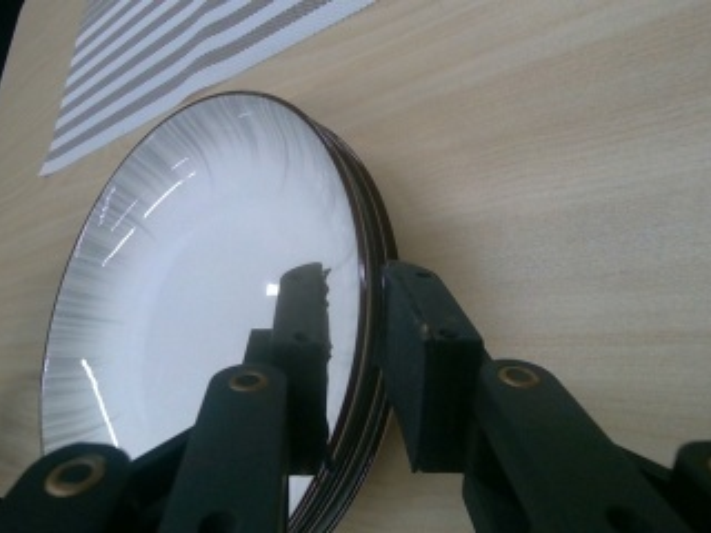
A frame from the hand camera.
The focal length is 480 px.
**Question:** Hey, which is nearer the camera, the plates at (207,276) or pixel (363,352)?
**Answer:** pixel (363,352)

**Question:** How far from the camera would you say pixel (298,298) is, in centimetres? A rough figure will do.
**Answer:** 9

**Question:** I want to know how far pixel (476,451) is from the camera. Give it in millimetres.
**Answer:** 73

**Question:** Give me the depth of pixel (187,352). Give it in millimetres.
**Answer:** 219

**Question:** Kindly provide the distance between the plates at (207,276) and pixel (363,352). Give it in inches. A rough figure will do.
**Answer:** 5

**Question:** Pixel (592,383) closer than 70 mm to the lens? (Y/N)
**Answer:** N

